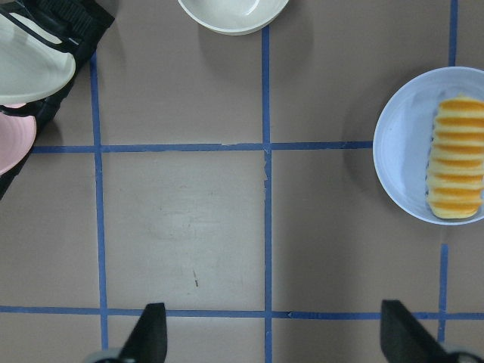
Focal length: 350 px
From the wrist camera view, is the bread on the gripper's left side? Answer: nope
remaining TCP advance to the bread (millimetres)? Answer: approximately 283 millimeters
